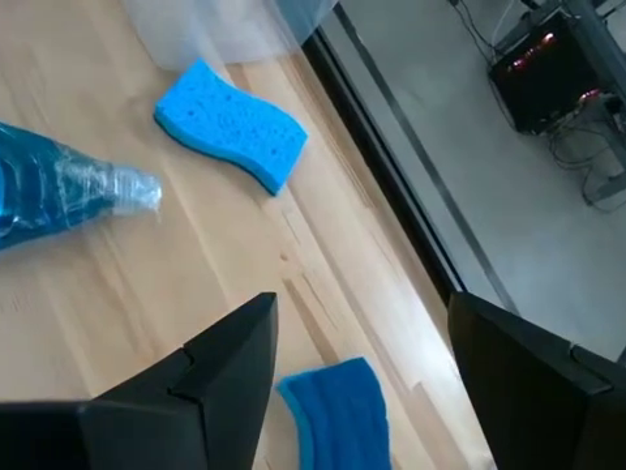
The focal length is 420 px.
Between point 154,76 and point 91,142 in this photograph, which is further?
point 154,76

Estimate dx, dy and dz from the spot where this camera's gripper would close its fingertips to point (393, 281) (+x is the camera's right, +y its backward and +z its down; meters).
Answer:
(0.054, -0.250, 0.021)

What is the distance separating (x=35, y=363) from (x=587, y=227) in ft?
9.528

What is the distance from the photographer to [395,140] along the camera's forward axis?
6.320ft

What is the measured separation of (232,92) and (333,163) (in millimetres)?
105

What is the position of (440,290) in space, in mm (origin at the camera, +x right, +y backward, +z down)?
(116, -382, 51)

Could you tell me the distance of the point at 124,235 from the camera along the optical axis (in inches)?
10.37

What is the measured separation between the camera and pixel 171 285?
266 millimetres

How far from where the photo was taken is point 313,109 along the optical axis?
39.5cm

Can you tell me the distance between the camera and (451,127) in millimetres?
2211

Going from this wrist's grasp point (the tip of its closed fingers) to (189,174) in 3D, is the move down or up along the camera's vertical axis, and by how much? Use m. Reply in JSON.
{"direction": "up", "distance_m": 0.062}

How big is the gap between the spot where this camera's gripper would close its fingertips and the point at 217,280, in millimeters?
190

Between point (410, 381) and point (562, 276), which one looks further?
point (562, 276)

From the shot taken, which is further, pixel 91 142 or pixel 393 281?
pixel 393 281

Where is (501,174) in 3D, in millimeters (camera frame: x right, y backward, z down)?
(1031, -2268, -331)

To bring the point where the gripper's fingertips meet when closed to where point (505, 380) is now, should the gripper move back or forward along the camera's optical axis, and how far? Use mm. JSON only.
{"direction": "back", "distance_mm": 31}

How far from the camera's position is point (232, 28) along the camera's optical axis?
326 millimetres

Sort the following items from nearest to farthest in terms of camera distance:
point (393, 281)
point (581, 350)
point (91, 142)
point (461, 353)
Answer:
1. point (581, 350)
2. point (461, 353)
3. point (91, 142)
4. point (393, 281)

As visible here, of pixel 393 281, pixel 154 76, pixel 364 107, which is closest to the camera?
pixel 154 76

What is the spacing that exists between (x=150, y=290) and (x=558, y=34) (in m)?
2.798

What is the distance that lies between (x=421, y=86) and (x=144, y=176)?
2212 mm

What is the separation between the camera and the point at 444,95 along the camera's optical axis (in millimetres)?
2298

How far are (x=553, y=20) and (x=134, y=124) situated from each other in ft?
9.153

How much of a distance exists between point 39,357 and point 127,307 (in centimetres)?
4.8

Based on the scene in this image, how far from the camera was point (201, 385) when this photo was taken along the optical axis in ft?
0.203

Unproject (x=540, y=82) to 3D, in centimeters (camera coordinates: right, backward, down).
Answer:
(134.9, -244.0, -90.0)

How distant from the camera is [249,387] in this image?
0.081 metres
